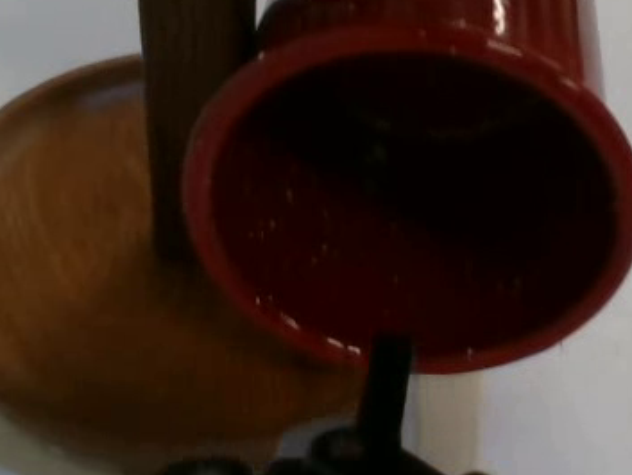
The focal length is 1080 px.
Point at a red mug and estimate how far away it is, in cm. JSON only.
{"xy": [416, 169], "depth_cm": 30.5}
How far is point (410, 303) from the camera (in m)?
0.27
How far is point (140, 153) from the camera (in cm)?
33.7
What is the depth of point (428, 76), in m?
0.30
